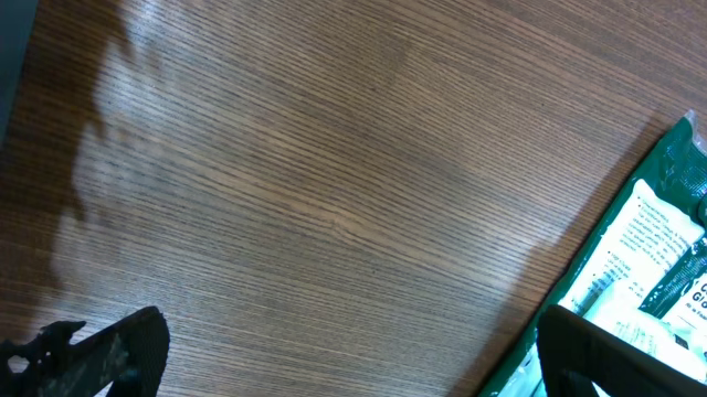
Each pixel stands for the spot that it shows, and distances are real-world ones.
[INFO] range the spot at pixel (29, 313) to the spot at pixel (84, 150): 7.6cm.
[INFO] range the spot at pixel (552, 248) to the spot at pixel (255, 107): 17.6cm.
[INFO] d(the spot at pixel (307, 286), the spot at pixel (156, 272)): 7.0cm.
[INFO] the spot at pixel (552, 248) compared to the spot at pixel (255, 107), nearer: The spot at pixel (255, 107).
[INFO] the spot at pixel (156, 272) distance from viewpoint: 16.3cm.
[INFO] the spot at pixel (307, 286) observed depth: 17.8cm.
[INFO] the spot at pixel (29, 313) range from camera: 15.5cm.
